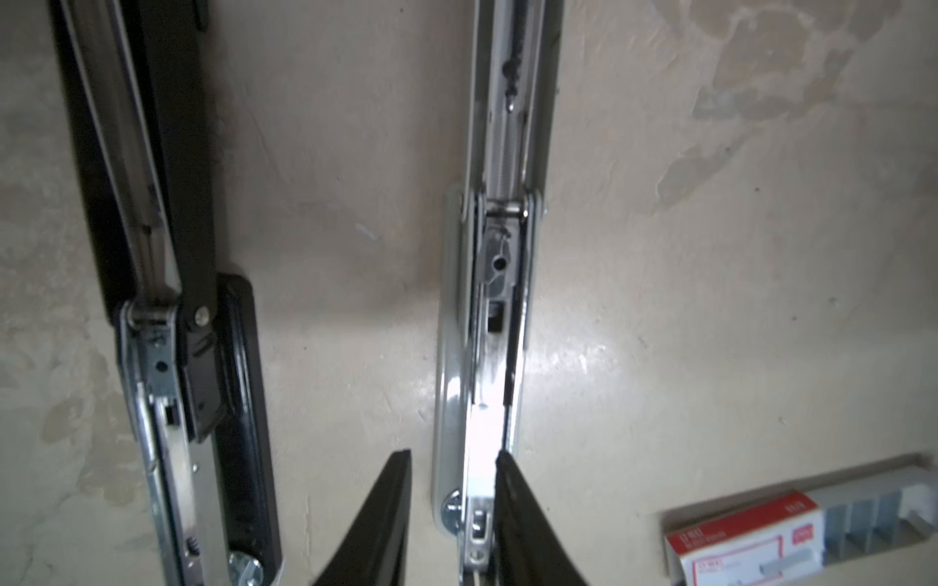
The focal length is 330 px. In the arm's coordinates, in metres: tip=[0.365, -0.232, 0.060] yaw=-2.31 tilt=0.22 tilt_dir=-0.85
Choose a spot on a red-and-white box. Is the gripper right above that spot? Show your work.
Red-and-white box: pixel (763, 544)
Spot straight below the gripper: (444, 384)
Gap right in the picture ≈ 0.147 m
Gap up in the picture ≈ -0.074 m
Picture right, in the arm's axes = (cos(yaw), sin(yaw)) = (cos(-2.31), sin(-2.31)) = (-0.674, -0.739)
Picture up, in the arm's axes = (-sin(yaw), cos(yaw)) = (0.739, -0.674)
Move = gap right × picture right + gap up × picture up = 0.147 × (-0.674, -0.739) + (-0.074) × (0.739, -0.674) = (-0.154, -0.059) m
New position = tip + move = (0.365, -0.232) + (-0.154, -0.059) = (0.211, -0.291) m
Length of the move = √((-0.154)² + (-0.059)²) = 0.165 m
Lined up (within 0.02 m)? 0.165 ≥ 0.02, so no
